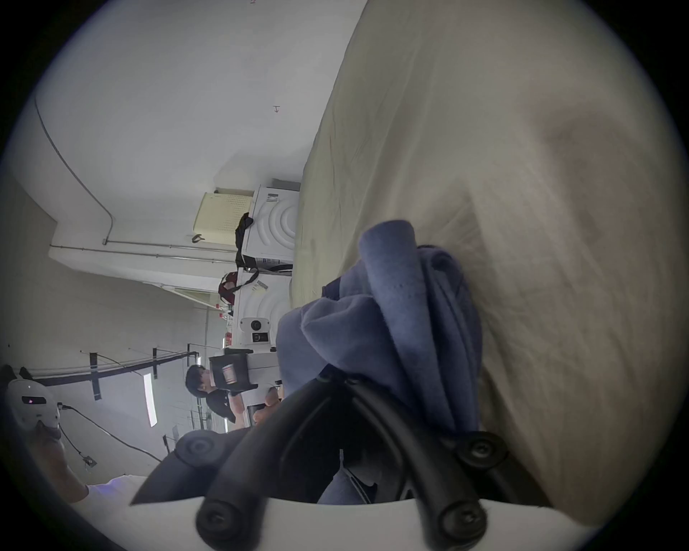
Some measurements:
1. If I'm looking through this camera, how far away is point 213,179? Give it in centimeters.
approx. 131.0 centimetres
2. Tell me whether point 317,266 is closer to the camera than point 418,280. True or false?
false
3. Looking at this photo, what's the depth of point 293,182? Give it in centimeters.
approx. 145.7 centimetres
